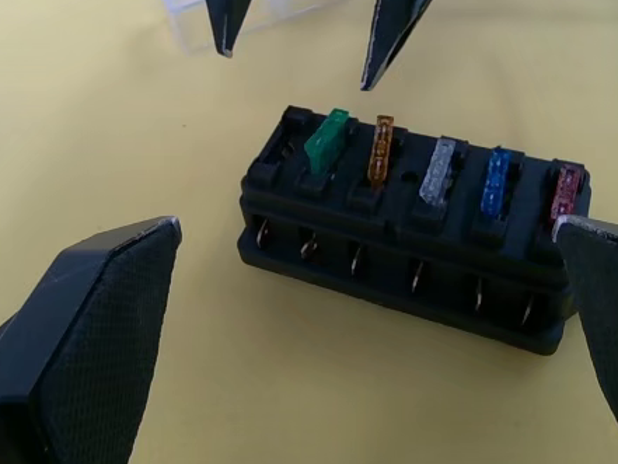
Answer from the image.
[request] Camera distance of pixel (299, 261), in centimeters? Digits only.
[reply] 16.9
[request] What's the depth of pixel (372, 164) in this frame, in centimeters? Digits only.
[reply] 15.4
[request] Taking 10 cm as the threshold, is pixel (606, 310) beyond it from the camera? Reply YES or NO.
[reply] NO
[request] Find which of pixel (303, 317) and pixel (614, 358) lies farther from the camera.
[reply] pixel (303, 317)
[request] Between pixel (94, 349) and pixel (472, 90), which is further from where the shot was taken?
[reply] pixel (472, 90)
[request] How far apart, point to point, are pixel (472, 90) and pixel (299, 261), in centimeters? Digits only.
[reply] 9.8
